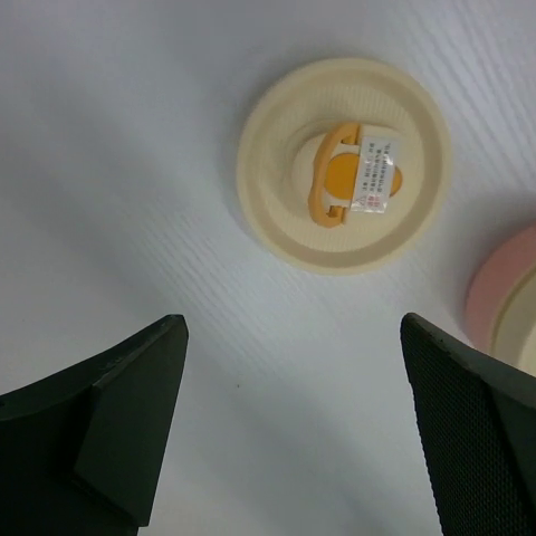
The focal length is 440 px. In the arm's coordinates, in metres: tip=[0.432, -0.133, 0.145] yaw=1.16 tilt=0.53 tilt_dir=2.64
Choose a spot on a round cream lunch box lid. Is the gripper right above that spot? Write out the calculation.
Round cream lunch box lid: pixel (329, 94)
Where the gripper would land: (282, 240)
Error right in the picture ≈ 0.024 m
Error up in the picture ≈ 0.077 m
Picture right, in the arm's axes = (cos(yaw), sin(yaw)) = (cos(1.16), sin(1.16)) = (0.399, 0.917)
Picture up, in the arm's axes = (-sin(yaw), cos(yaw)) = (-0.917, 0.399)
Move = error right * picture right + error up * picture up = 0.024 * (0.399, 0.917) + 0.077 * (-0.917, 0.399) = (-0.061, 0.053) m
New position = tip + move = (0.432, -0.133) + (-0.061, 0.053) = (0.371, -0.080) m
Length of the move = sqrt((-0.061)^2 + 0.053^2) = 0.081 m
Lined up (within 0.02 m)? 0.081 >= 0.02, so no
